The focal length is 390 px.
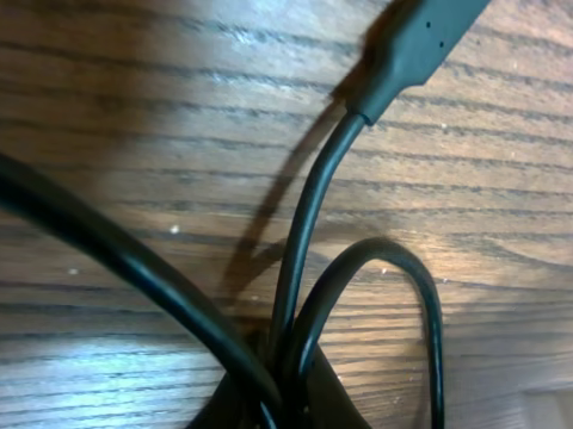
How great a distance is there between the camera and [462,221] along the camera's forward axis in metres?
0.103

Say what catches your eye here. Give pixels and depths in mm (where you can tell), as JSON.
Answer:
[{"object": "cables", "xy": [307, 238]}, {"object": "black plug", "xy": [414, 48], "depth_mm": 69}]

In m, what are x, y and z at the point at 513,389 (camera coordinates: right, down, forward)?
(0.099, 0.076, 0.166)

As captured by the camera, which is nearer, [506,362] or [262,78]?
[262,78]

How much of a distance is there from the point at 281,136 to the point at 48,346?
0.061 meters

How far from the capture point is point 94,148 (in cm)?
6.2

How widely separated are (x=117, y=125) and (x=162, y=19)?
1.8 centimetres

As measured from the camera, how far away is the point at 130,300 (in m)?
0.078

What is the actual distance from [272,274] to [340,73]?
0.147ft

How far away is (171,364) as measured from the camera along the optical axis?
0.089 meters

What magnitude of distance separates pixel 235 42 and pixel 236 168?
0.072 feet

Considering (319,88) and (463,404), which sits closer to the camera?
(319,88)

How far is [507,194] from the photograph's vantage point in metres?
0.104

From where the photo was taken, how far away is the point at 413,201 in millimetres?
93

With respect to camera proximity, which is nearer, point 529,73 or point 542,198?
point 529,73

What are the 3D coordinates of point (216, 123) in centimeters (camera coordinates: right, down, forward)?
(-1.2, -1.6, 6.8)

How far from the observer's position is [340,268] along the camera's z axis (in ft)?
0.274

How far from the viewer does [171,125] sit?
0.065m
